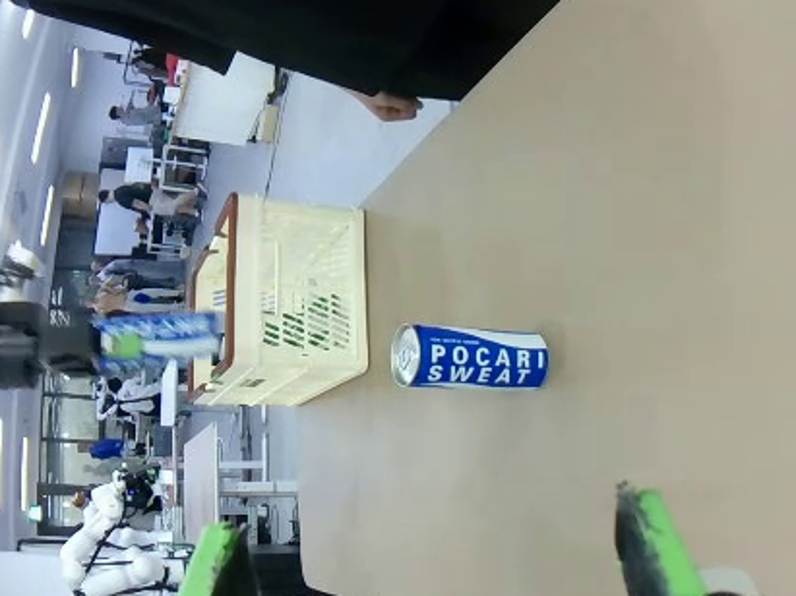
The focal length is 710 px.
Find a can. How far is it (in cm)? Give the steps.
Location: (471, 357)
Edge pixels: (470, 329), (470, 387)
Size in the image = 387 - 329 = 58 px
Real size ≈ 4.9 cm
Depth = focal length * real size / size in the image = 710 * 4.9 / 58 = 60.0 cm
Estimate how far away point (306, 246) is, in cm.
90.3
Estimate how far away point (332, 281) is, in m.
0.91
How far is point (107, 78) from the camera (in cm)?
502.1
